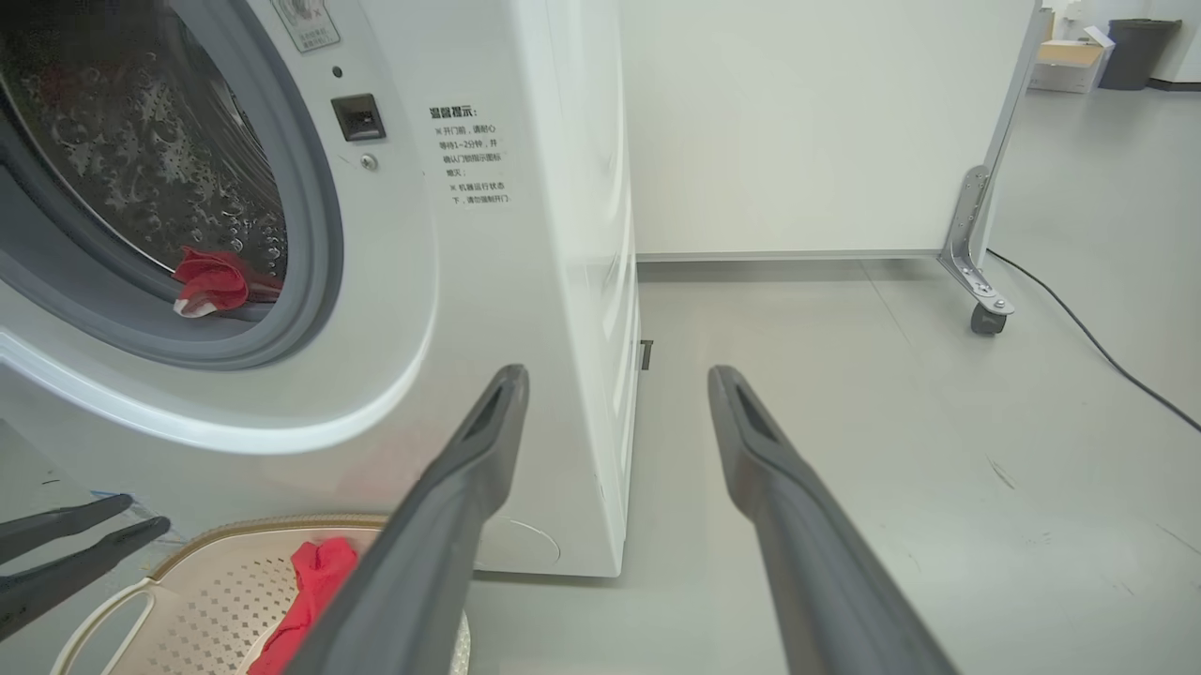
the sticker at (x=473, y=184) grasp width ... 0.034 m
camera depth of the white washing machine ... 0.234 m
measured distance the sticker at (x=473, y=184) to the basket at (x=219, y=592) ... 0.468 m
